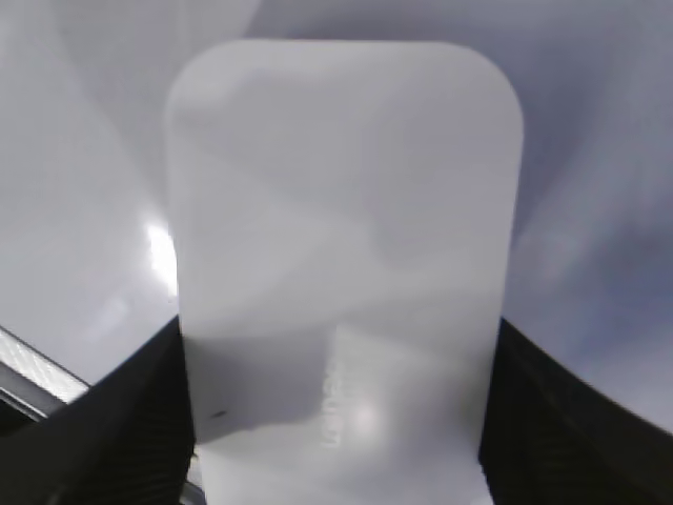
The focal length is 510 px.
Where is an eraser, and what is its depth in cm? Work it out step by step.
Location: (342, 242)
Edge pixels: (178, 272), (505, 272)
Apparent size = 505 - 178 = 327 px
Physical size ≈ 6.1 cm
Distance = focal length * physical size / apparent size = 510 * 6.1 / 327 = 9.5 cm
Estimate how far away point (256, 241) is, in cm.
9.6
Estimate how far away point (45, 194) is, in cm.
14.1
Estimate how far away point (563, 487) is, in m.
0.07
